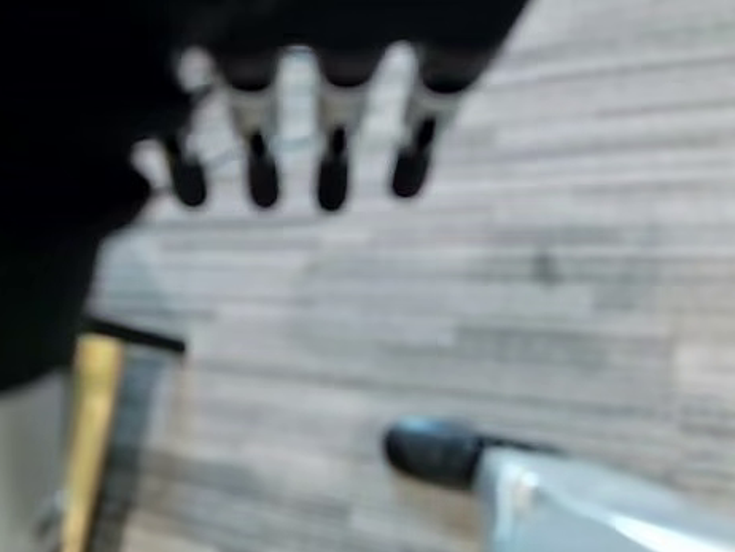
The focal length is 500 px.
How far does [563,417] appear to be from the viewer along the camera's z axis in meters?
0.550

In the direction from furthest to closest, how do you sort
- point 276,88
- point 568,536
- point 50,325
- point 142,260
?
point 142,260 → point 568,536 → point 276,88 → point 50,325

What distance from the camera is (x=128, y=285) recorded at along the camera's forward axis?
77.3 cm

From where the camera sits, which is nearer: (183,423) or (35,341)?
(35,341)

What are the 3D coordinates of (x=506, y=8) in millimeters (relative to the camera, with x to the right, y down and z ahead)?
(23, -45, 89)

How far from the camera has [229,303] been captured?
0.706 m

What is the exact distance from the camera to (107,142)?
6.2cm

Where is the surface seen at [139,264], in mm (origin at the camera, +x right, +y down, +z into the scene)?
(-369, -18, 778)

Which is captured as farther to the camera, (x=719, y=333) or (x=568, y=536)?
(x=719, y=333)

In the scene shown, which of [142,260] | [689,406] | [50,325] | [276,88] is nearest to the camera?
[50,325]

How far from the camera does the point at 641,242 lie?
57.8 centimetres

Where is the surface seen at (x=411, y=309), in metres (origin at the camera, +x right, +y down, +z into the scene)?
(0.053, 0.042, 0.627)

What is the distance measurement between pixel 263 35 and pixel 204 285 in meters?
0.677

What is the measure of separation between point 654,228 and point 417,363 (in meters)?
0.292

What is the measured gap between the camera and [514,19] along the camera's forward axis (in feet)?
0.308

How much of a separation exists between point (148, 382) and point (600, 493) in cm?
60.6

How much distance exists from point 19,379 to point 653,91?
701 millimetres

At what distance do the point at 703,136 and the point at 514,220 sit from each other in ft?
0.683

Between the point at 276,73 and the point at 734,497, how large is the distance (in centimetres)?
57.1

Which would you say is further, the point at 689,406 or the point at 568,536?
the point at 689,406

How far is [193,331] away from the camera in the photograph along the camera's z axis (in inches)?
27.99

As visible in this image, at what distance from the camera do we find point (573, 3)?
0.682 metres

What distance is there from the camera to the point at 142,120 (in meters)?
0.063
